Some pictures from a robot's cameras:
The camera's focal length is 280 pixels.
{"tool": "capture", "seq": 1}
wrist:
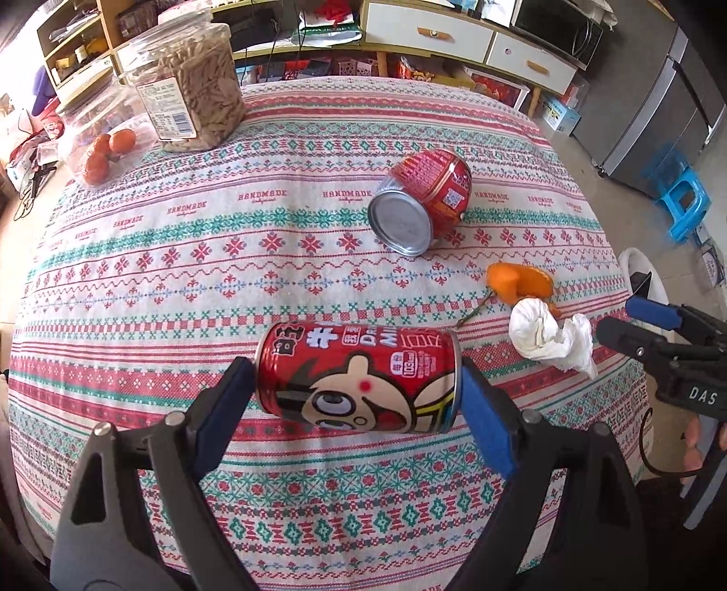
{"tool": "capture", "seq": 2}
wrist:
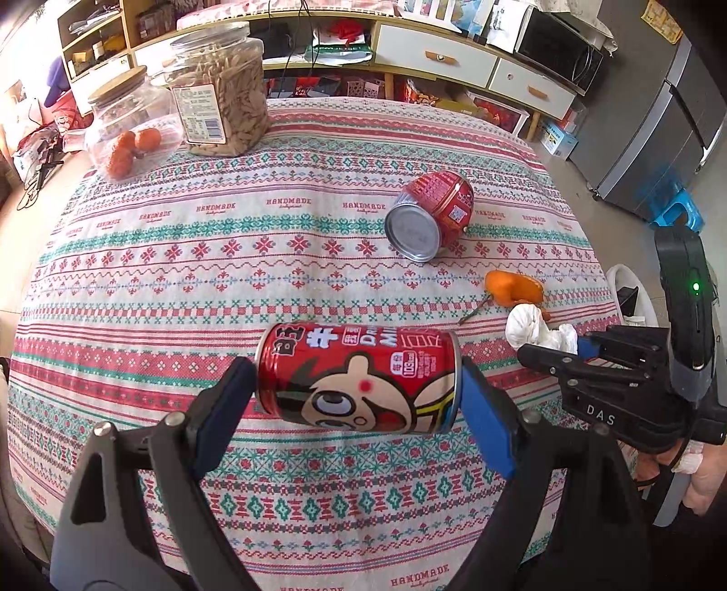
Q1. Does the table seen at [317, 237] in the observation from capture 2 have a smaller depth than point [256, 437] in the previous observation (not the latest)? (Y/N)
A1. N

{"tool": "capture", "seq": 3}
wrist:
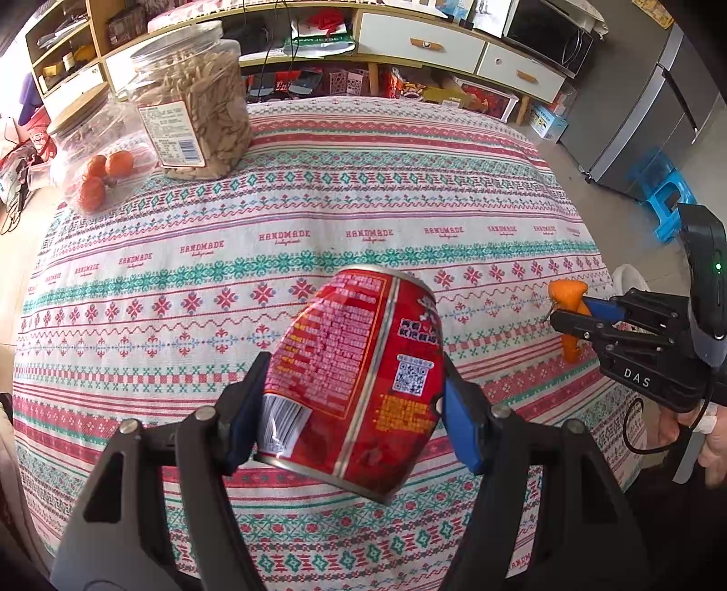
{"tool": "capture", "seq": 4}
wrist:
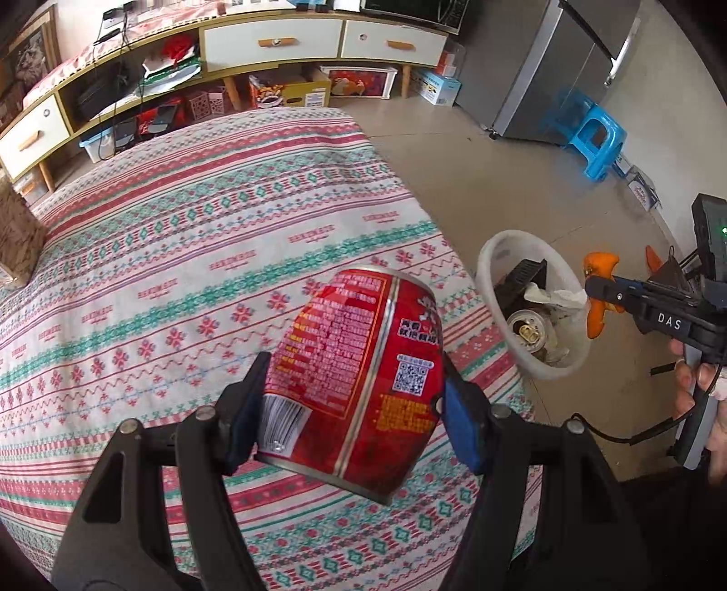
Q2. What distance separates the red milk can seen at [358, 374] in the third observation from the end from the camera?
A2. around 4.1in

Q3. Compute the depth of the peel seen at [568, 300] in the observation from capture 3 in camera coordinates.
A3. around 6.4in

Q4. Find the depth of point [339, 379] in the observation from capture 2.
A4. around 4.1in

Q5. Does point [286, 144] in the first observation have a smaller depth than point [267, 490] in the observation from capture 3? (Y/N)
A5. N

